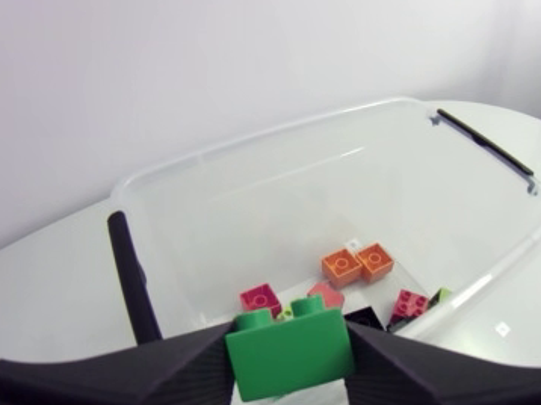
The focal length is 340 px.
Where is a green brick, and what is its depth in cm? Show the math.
Location: (290, 348)
Edges: (231, 362), (347, 332)
Size in pixels = sqrt((347 - 231)**2 + (362 - 332)**2) = 120 px
True size ~ 3.1 cm
Distance from the camera = focal length * true size / size in pixels = 340 * 3.1 / 120 = 8.8 cm
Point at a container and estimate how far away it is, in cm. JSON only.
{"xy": [272, 189], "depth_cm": 28.0}
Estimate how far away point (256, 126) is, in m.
0.56
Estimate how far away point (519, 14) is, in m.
0.67
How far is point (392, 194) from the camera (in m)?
0.36
